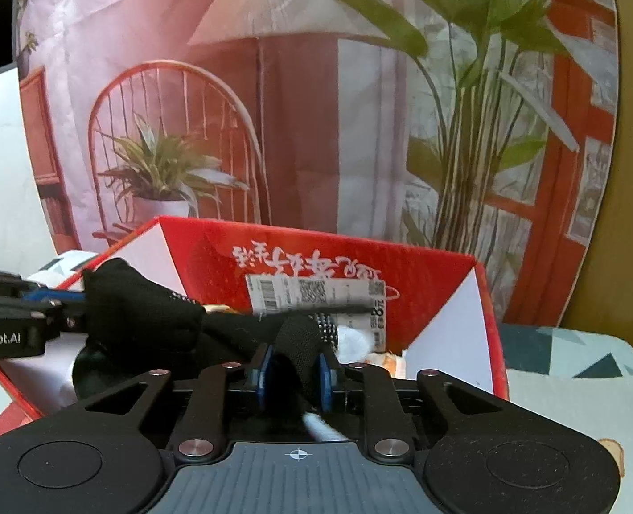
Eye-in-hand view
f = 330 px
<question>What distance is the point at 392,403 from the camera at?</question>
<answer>approx. 7.3 cm</answer>
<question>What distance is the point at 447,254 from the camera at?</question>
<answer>approx. 24.8 cm</answer>
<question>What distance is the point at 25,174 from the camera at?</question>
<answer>approx. 77.0 cm</answer>
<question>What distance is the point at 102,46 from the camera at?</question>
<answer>approx. 44.1 cm</answer>
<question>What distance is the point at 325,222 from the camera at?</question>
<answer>approx. 51.0 cm</answer>
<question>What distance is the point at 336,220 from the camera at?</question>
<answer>approx. 50.4 cm</answer>
